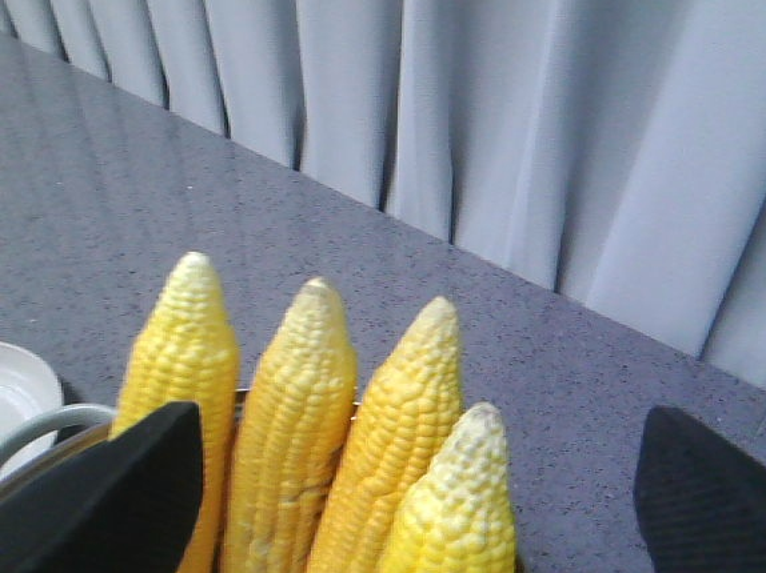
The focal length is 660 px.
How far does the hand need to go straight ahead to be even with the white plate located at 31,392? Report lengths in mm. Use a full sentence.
The forward distance from the fingertips along the gripper's pointing direction to the white plate located at 31,392 is 313 mm.

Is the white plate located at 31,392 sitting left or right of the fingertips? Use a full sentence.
To reach the white plate located at 31,392, the hand has to go left.

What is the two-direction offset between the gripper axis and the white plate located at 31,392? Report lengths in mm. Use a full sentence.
In the gripper's own frame, pointing the fingers straight at the white plate located at 31,392 calls for a shift of 276 mm to the left and 167 mm down.

